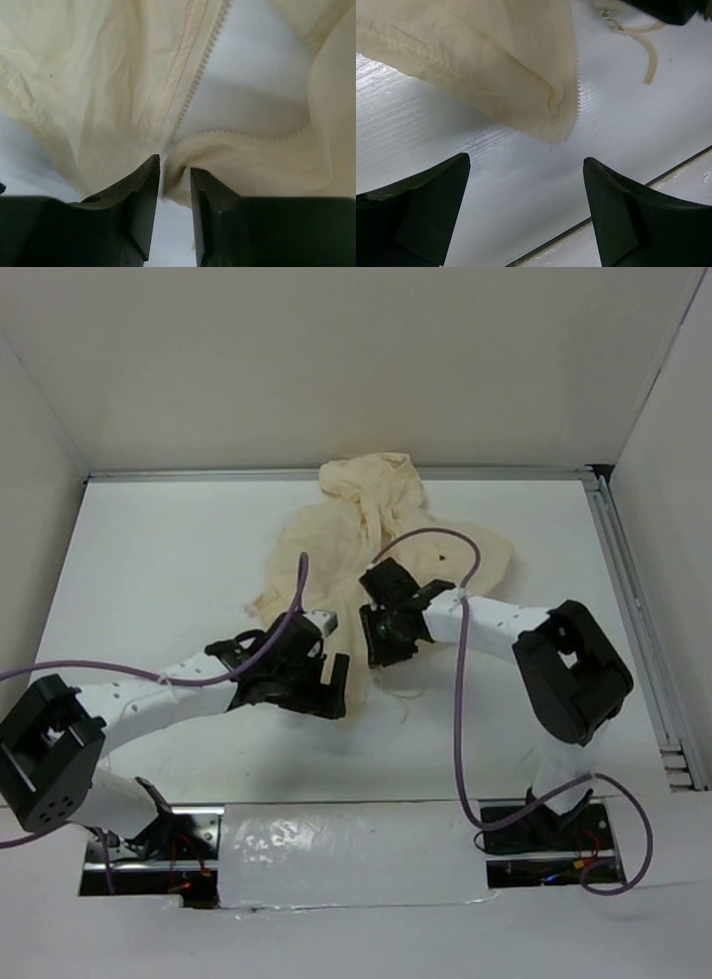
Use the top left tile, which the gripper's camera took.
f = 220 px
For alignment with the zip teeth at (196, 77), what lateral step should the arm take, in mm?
right 14 millimeters
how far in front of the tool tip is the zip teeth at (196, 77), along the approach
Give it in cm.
around 3.2 centimeters
